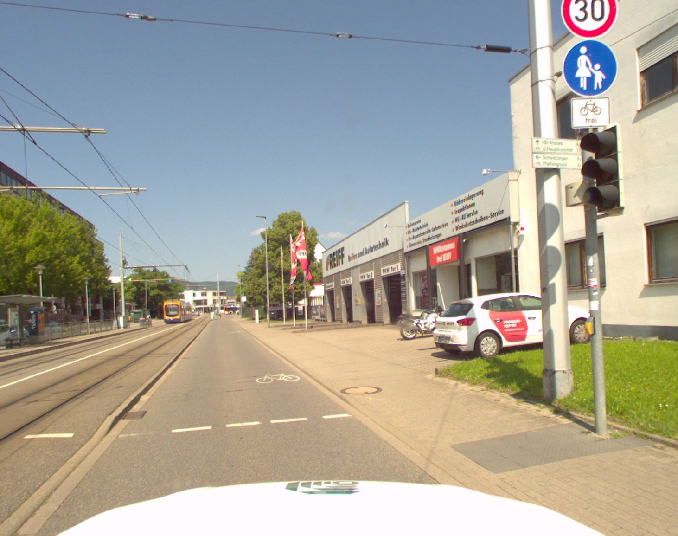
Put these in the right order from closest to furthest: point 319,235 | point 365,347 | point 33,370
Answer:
point 33,370
point 365,347
point 319,235

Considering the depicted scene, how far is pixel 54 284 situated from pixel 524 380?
37134 millimetres

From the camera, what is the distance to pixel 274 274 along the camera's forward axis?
4906cm

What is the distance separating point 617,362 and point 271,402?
18.7 ft

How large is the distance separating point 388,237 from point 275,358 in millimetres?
15172

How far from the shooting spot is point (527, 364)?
804 cm

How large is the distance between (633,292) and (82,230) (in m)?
48.1

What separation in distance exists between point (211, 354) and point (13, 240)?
24453 millimetres

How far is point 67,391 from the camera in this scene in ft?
28.0

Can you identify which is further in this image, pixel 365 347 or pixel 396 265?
pixel 396 265

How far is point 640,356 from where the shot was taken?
7.70m

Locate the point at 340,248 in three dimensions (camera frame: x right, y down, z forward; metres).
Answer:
(-0.01, -1.51, 37.94)

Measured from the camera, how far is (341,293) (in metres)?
38.1

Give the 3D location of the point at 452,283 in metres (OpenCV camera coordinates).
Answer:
(5.30, 0.79, 21.66)

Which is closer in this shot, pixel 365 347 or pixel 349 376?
pixel 349 376

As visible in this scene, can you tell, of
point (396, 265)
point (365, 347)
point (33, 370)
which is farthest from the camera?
point (396, 265)

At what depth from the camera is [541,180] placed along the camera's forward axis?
6.58 meters

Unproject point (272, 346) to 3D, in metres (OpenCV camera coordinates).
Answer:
(-2.79, 3.22, 18.26)

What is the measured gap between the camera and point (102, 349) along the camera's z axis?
19.5 meters

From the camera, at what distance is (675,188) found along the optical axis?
10820 millimetres

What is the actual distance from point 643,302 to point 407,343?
664 cm

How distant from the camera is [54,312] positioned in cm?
4939

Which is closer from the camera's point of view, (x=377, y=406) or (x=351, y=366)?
(x=377, y=406)
